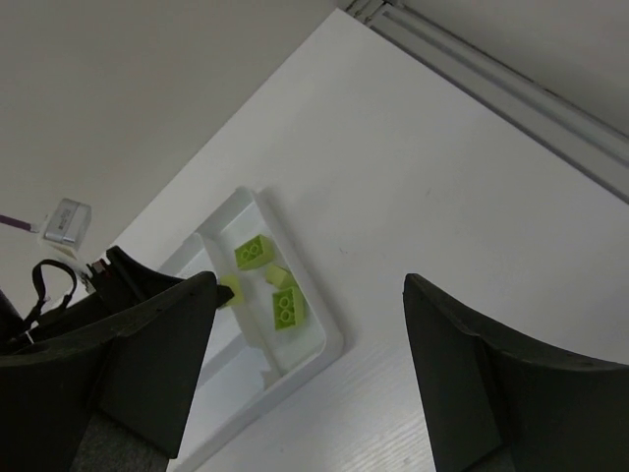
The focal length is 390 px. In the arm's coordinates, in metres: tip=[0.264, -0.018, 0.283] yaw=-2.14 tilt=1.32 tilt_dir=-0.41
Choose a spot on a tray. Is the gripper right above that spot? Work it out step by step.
Tray: at (329, 344)
Where the gripper would land: (470, 350)
Gap right in the image ≈ -0.133 m
Gap up in the image ≈ 0.011 m
Image right, in the arm's axes = (cos(yaw), sin(yaw)) = (cos(-2.14), sin(-2.14)) = (-0.539, -0.842)
Image up, in the arm's axes = (-sin(yaw), cos(yaw)) = (0.842, -0.539)
Move = gap right × image right + gap up × image up = -0.133 × (-0.539, -0.842) + 0.011 × (0.842, -0.539) = (0.081, 0.106) m
New position = tip + move = (0.264, -0.018) + (0.081, 0.106) = (0.345, 0.088) m
Distance to move = √(0.081² + 0.106²) = 0.133 m
Lined up (within 0.02 m)? 0.133 ≥ 0.02, so no
